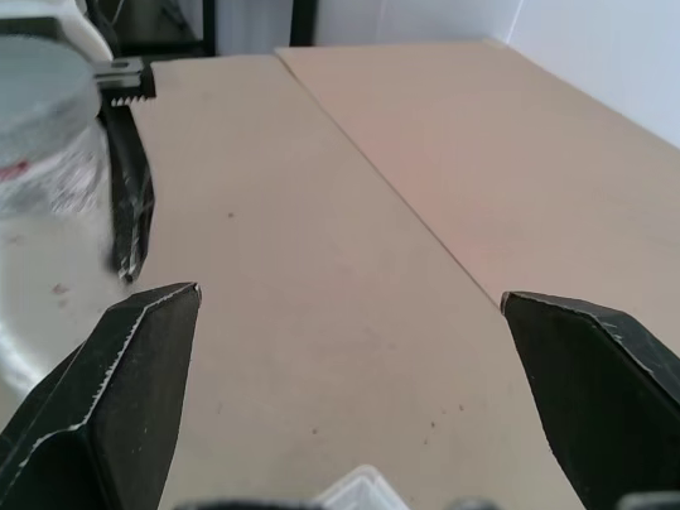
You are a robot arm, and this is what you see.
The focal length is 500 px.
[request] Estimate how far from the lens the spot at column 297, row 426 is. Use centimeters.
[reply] 26.3 cm
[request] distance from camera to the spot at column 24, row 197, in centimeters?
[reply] 9.9 cm
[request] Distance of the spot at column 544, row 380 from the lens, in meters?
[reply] 0.090 m
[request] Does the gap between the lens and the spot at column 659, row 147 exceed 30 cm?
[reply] yes
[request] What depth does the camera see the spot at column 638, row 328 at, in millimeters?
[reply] 74 mm
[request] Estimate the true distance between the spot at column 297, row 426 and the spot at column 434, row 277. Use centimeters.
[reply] 16.3 cm
